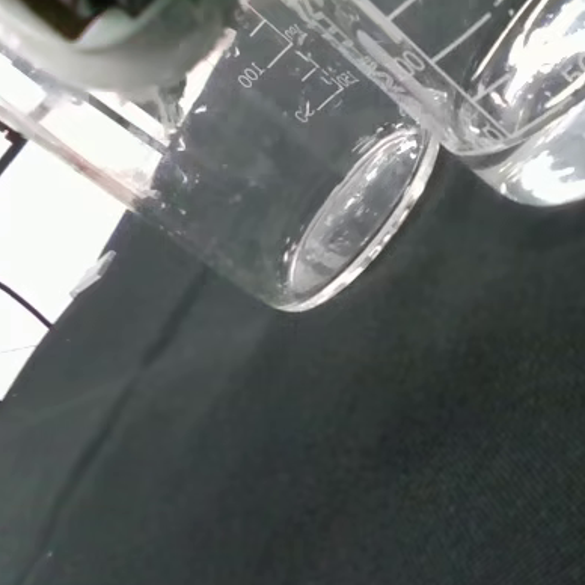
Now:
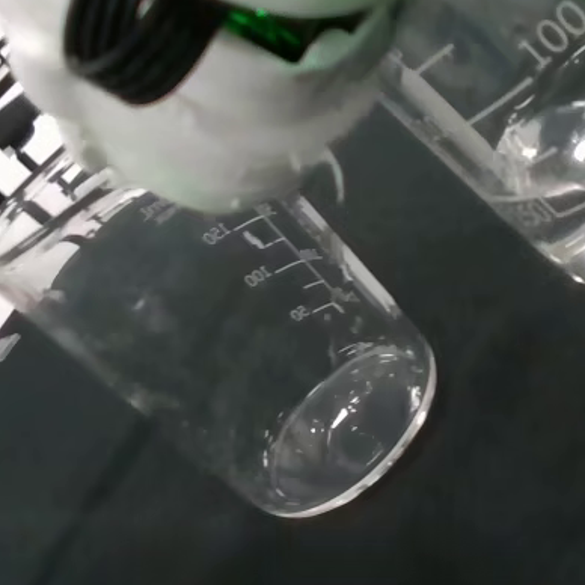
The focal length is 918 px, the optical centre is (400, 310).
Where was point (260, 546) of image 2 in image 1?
[276, 341]
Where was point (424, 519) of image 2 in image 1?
[415, 266]
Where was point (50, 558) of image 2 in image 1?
[116, 410]
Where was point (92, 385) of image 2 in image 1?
[163, 267]
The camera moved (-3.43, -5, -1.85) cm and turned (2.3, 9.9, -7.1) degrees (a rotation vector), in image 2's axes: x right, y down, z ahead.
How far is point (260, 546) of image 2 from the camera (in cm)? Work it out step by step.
Same point in image 1: (276, 341)
Lens distortion: small
Without the rotation = (276, 341) rotated by (-2.3, -9.9, 7.1) degrees = (104, 354)
Parallax in y = 354 - 546 = -192 px
Pixels from centre = 354 - 310 = 44 px
Depth = (focal length * move down - pixels from centre * move ahead) / parallax = (918 * (-5) - 44 * (-1.85)) / (-192) = (-4590 - (-81.4)) / (-192) = -4508.6 / (-192) = 23.5 cm
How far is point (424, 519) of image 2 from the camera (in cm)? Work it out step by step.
Same point in image 1: (415, 266)
Lens distortion: small
Without the rotation = (415, 266) rotated by (-2.3, -9.9, 7.1) degrees = (259, 295)
Parallax in y = 295 - 519 = -224 px
Pixels from centre = 295 - 310 = -15 px
Depth = (focal length * move down - pixels from centre * move ahead) / parallax = (918 * (-5) - (-15) * (-1.85)) / (-224) = (-4590 - 27.75) / (-224) = -4617.75 / (-224) = 20.6 cm
